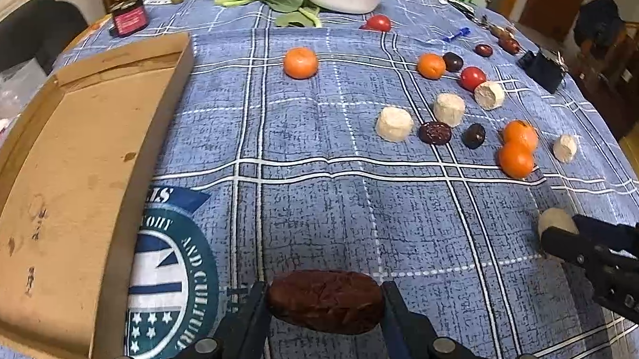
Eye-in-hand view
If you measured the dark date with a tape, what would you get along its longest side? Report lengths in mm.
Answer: 44 mm
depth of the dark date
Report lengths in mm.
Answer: 101 mm
